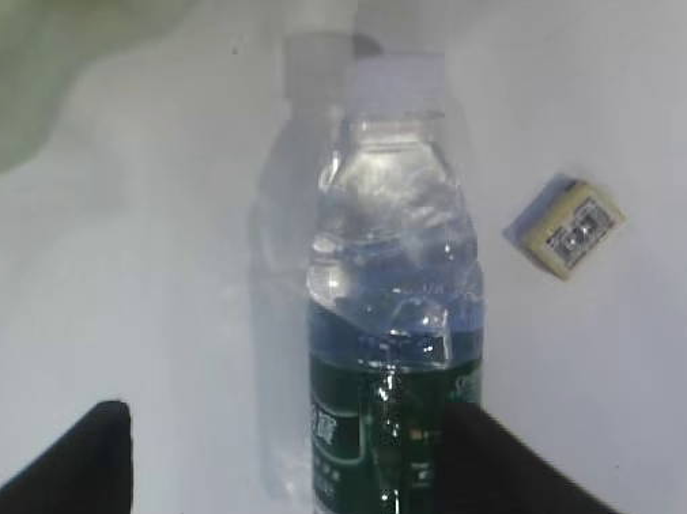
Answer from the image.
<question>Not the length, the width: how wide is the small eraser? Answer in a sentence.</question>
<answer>The small eraser is roughly 22 millimetres across.</answer>
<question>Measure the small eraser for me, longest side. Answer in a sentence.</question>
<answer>Judging from the image, the small eraser is about 33 millimetres long.</answer>
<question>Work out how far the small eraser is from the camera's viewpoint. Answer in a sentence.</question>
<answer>The distance between the lens and the small eraser is 248 millimetres.</answer>
